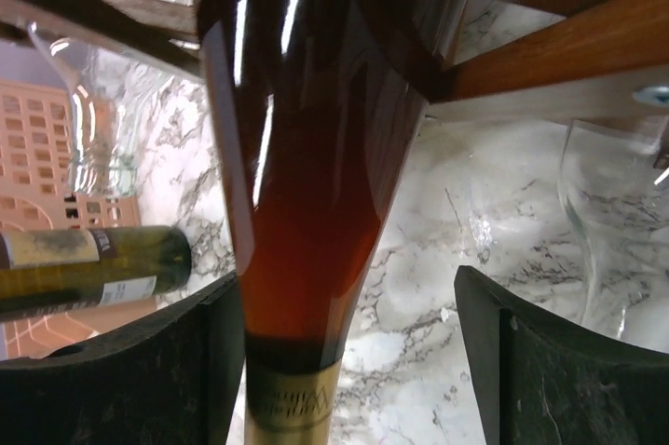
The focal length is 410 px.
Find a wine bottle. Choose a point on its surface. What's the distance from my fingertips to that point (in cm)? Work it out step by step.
Where the fingertips would meet: pixel (357, 275), depth ≈ 14.9 cm
Wine bottle: pixel (61, 270), depth ≈ 33.0 cm
Ahead = object depth − fingertip depth = 33.0 − 14.9 = 18.1 cm
Right of the fingertips ≈ -25.2 cm
Down from the fingertips ≈ 1.9 cm
Total distance = √(ahead² + right² + down²) = √(18.1² + (-25.2)² + 1.9²) = 31.1 cm
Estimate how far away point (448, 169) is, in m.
0.23
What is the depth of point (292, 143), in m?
0.09
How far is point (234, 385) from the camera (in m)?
0.12
